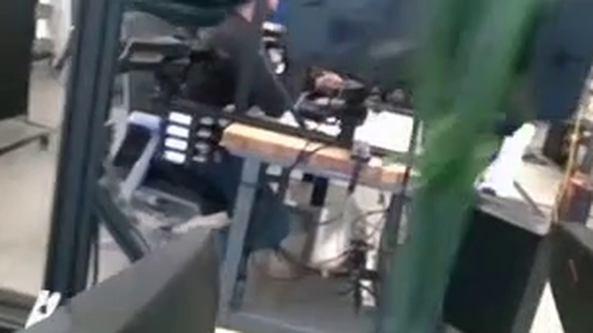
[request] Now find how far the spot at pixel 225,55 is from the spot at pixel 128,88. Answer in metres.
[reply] 0.36 meters
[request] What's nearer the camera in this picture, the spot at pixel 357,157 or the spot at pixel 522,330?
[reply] The spot at pixel 357,157
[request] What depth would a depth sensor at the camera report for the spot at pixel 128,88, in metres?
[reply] 2.13 meters
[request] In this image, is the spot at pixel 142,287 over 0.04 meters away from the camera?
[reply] Yes
